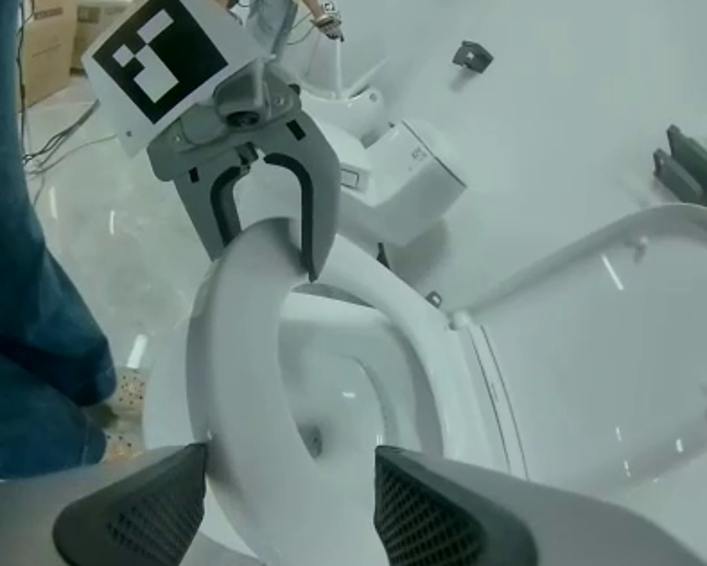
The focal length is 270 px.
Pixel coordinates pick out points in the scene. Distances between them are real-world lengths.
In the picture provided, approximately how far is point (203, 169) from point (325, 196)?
8.1 cm

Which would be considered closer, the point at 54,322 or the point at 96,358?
the point at 54,322

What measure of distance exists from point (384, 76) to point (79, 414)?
2613 millimetres

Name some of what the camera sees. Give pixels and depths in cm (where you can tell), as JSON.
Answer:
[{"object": "upright lid", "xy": [668, 356]}, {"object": "bowl", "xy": [350, 383], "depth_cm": 47.7}]

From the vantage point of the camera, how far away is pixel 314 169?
0.17 metres

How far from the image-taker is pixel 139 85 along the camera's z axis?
97mm

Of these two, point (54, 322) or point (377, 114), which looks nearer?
point (54, 322)

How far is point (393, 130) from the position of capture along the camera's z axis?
0.98 m

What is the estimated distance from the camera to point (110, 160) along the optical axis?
77.6cm

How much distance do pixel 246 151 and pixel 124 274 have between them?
71.5 cm

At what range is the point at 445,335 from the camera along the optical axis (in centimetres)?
49.4

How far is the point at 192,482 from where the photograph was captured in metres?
0.07

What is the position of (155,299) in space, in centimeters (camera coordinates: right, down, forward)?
(-53.5, 3.5, 60.7)

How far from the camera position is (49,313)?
0.679ft

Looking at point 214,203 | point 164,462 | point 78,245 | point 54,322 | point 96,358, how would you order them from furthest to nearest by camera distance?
point 78,245 > point 96,358 > point 54,322 > point 214,203 > point 164,462

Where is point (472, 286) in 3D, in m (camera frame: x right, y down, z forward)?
(0.394, 0.008, 0.893)

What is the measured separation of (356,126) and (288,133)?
1551 millimetres

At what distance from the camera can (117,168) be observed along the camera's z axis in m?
0.78
